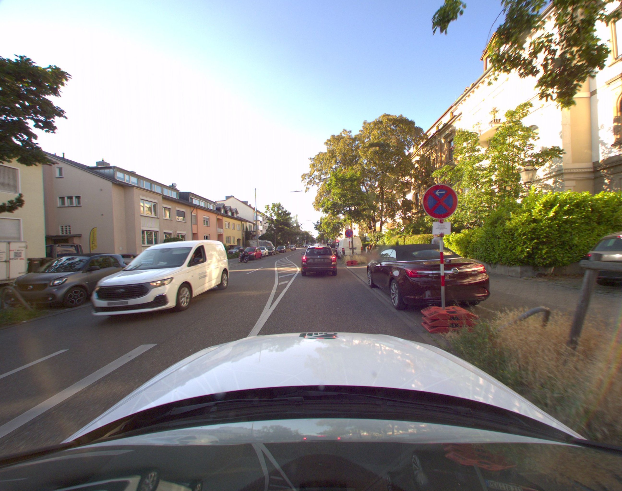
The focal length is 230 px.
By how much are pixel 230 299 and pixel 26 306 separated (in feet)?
17.1

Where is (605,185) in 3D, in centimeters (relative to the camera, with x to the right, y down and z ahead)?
(1436, -288, 1150)

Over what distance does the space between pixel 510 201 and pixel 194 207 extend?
36.3 m

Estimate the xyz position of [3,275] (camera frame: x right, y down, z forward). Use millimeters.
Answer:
(-12628, 1257, 9425)

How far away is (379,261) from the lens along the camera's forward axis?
691cm

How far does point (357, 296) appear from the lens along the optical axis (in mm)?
6706

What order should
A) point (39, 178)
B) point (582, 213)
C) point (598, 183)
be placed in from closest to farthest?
point (582, 213) → point (598, 183) → point (39, 178)

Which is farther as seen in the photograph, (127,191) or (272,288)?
(127,191)

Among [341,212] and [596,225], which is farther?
[341,212]

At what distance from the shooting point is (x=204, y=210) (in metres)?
38.5

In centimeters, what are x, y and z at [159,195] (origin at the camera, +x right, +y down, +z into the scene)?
(-1752, -543, 2616)

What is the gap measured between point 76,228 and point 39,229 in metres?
6.56

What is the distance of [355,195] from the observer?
54.2ft

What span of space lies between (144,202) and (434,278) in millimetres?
28494

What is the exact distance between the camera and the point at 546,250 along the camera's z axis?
7578 mm

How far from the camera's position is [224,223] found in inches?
1836

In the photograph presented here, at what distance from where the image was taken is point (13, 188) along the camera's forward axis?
47.5ft

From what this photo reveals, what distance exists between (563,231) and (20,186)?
2787 cm

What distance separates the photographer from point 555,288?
625 cm

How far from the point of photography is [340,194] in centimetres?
1695

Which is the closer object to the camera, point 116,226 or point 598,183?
point 598,183

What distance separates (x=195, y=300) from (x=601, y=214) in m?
12.6

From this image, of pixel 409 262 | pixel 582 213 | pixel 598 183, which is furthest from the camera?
pixel 598 183
